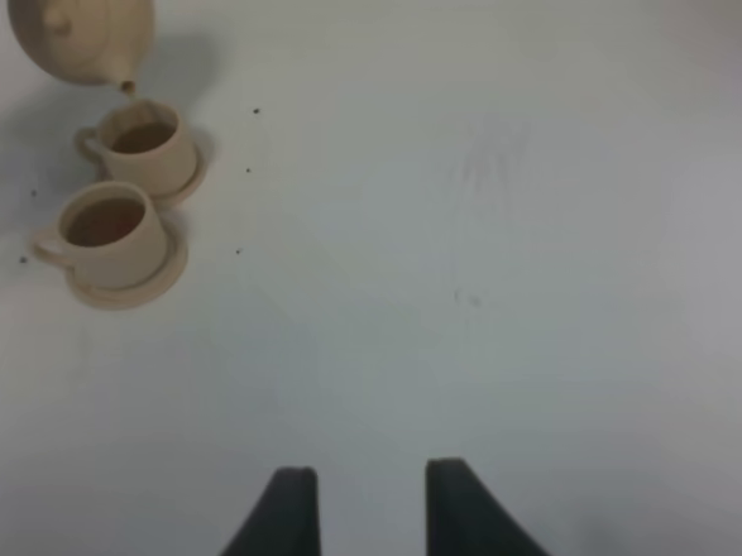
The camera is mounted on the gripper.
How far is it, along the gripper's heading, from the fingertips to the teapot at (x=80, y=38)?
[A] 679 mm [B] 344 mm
[B]
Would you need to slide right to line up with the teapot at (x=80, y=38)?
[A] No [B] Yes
[A]
